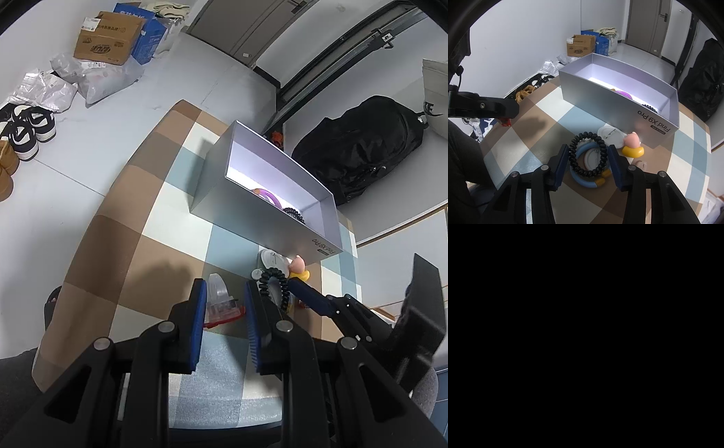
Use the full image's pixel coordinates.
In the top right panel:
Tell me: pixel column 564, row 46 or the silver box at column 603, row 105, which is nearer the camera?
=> I'd say the silver box at column 603, row 105.
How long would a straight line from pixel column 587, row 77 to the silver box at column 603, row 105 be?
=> They're about 11.5 cm apart.
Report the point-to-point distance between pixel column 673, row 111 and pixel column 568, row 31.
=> Best guess: 120.6 cm.
